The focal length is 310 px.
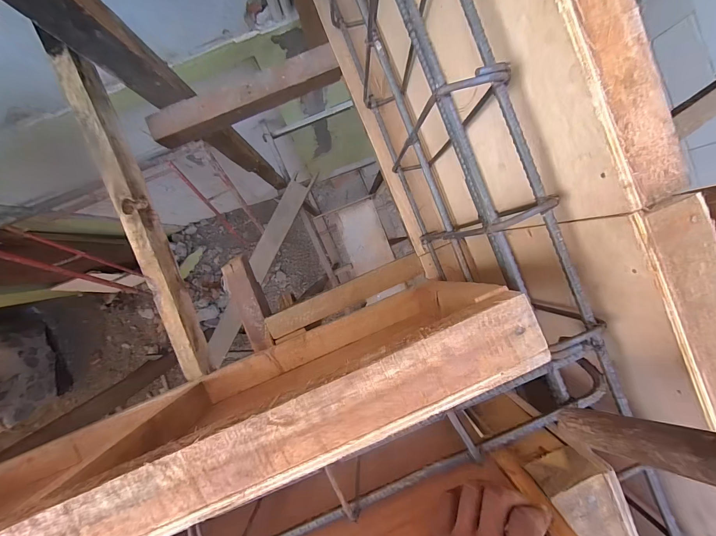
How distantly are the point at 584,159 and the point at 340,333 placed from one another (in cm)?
49.1

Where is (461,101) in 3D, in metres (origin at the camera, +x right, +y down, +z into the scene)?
(0.153, -0.246, 0.461)

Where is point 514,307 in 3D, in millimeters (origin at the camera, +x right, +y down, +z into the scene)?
(138, 35, 275)

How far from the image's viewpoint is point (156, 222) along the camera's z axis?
0.630 meters

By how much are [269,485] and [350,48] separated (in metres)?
0.732

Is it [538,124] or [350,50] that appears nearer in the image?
[538,124]

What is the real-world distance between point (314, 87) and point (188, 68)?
0.613 metres

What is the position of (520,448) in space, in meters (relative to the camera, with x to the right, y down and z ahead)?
(0.184, 0.205, 0.352)

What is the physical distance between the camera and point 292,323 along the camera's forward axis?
68.1cm

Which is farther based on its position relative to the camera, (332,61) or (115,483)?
(332,61)

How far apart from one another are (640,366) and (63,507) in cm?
57.8

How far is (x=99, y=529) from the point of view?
0.275 metres

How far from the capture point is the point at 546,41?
0.288 meters

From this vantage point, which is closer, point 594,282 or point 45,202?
point 594,282

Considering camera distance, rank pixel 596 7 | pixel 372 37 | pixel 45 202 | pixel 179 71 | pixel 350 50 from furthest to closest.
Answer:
1. pixel 45 202
2. pixel 179 71
3. pixel 350 50
4. pixel 372 37
5. pixel 596 7

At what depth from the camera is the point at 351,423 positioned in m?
0.276

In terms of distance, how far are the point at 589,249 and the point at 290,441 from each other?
0.363 metres

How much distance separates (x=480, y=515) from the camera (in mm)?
259

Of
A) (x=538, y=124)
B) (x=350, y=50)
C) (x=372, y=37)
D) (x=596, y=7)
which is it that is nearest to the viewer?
(x=596, y=7)

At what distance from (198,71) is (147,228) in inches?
28.41

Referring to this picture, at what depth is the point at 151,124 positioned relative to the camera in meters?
0.638

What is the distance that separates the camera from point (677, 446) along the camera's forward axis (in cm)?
19.1

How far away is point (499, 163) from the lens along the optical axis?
0.434m
